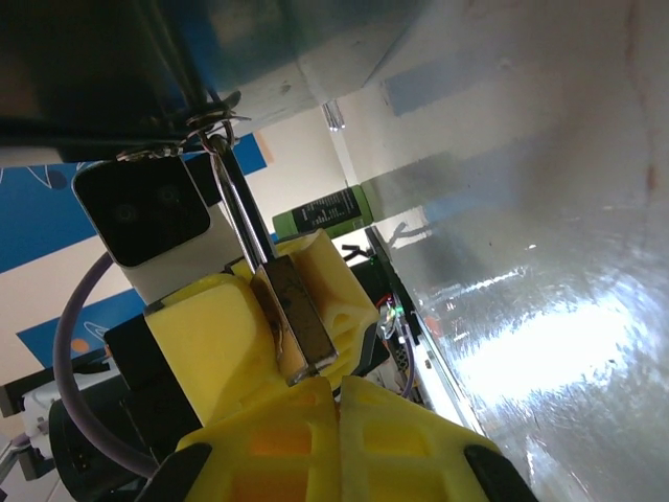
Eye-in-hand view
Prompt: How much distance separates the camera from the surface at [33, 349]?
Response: 875 mm

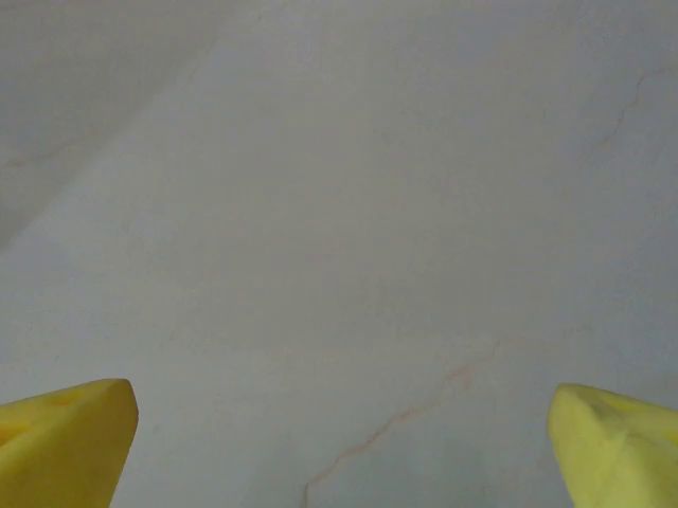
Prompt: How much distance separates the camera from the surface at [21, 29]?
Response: 316 mm

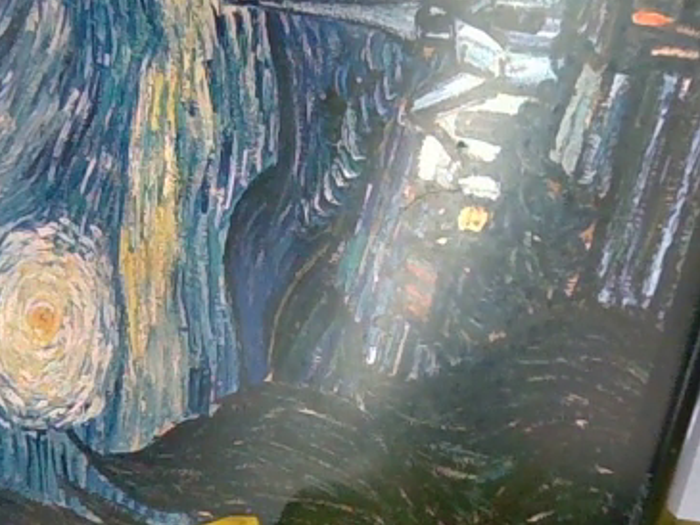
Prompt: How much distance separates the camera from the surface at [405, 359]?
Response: 85 mm

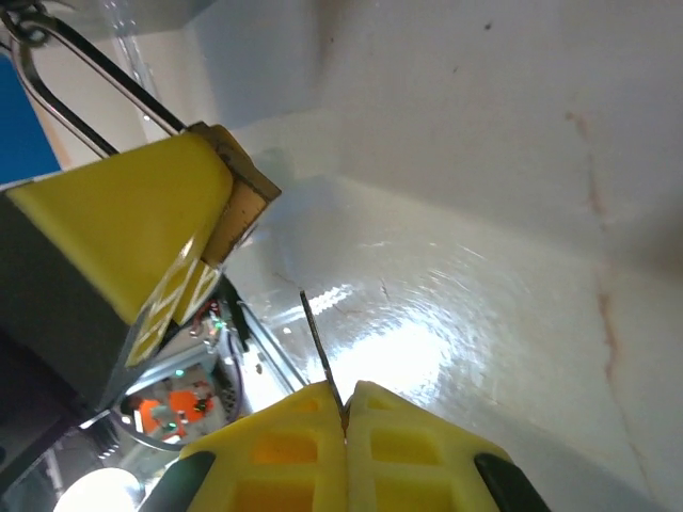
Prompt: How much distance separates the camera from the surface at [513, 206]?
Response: 63 mm

